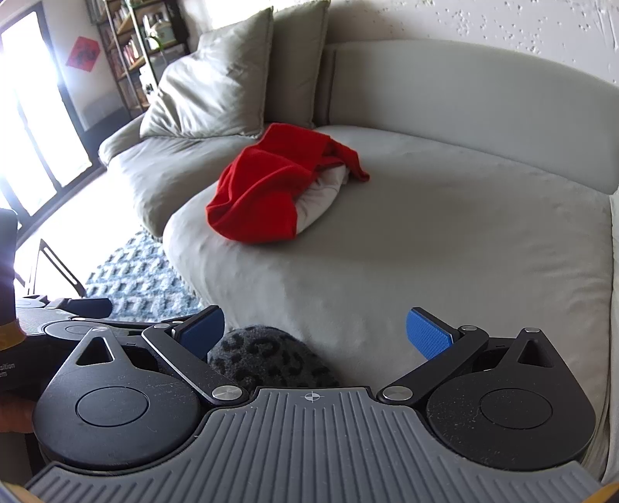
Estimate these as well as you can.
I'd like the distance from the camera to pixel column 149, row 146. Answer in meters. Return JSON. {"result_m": 1.080}
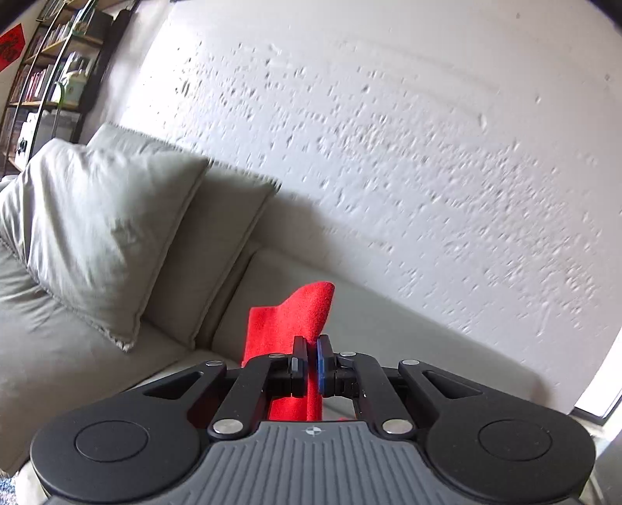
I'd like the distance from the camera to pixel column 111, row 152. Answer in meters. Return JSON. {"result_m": 0.607}
